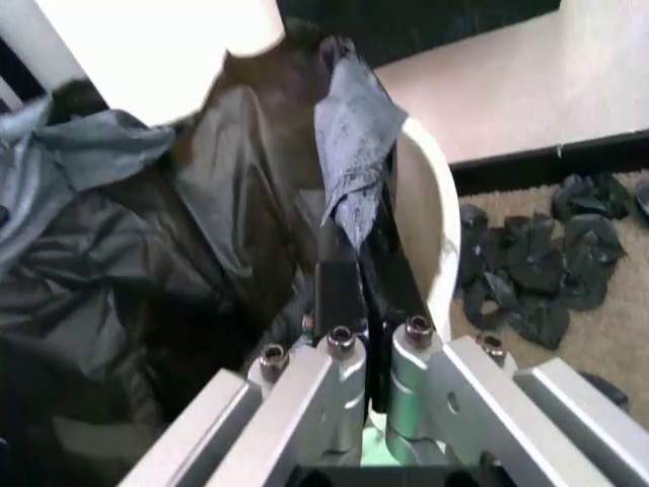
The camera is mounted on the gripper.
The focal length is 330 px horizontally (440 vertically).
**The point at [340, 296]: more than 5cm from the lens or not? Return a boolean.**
true

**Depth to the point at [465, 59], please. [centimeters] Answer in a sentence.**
The z-distance from the camera to the point at [465, 59] is 42.8cm.

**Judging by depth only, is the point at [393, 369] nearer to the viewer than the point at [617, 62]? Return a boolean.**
true

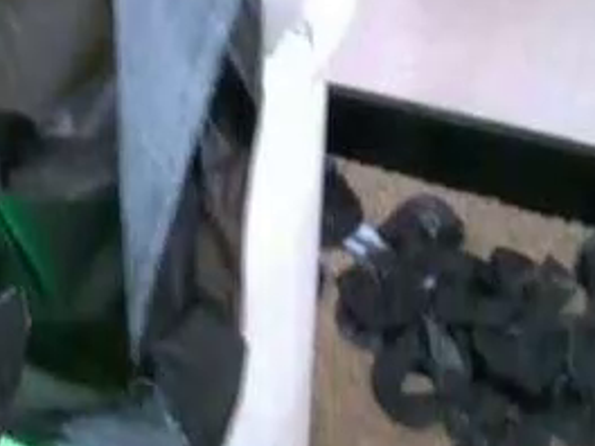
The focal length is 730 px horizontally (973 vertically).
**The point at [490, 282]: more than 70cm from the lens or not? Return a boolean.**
false

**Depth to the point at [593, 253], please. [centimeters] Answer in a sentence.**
The z-distance from the camera to the point at [593, 253] is 54.3cm.

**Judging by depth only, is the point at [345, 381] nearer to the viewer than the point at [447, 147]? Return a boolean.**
true

